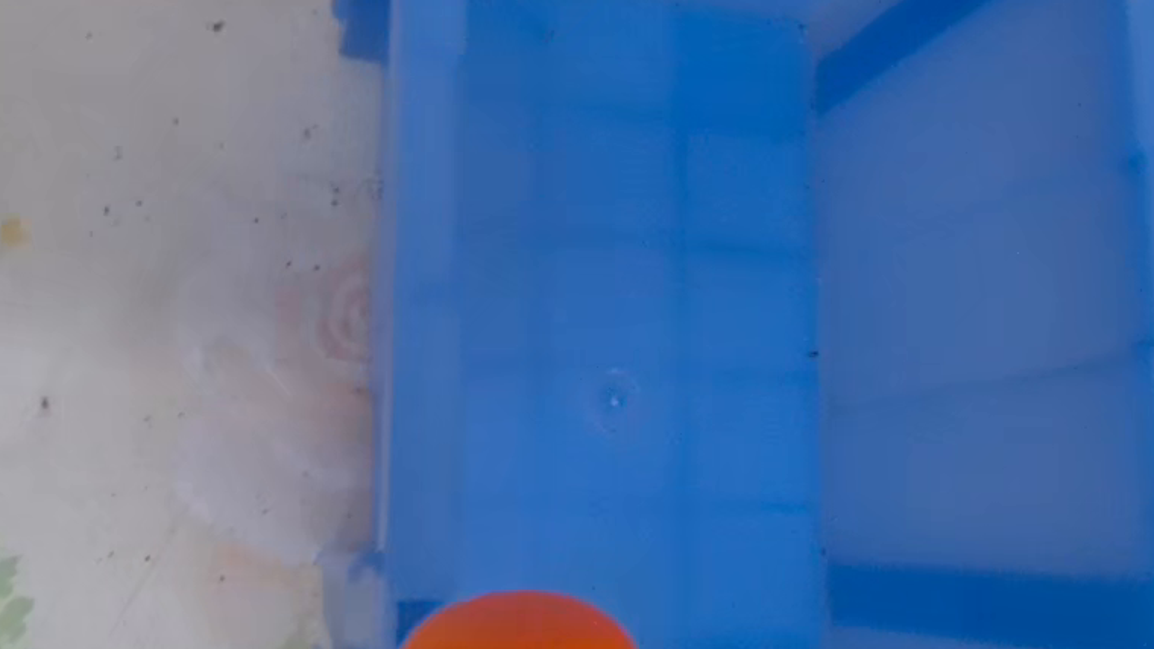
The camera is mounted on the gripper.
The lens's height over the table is 10.3 inches.
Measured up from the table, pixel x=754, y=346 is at 0.0 inches.
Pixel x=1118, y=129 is 4.0 inches above the table.
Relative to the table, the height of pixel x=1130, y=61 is 4.2 inches.
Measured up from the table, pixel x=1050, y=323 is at 3.3 inches.
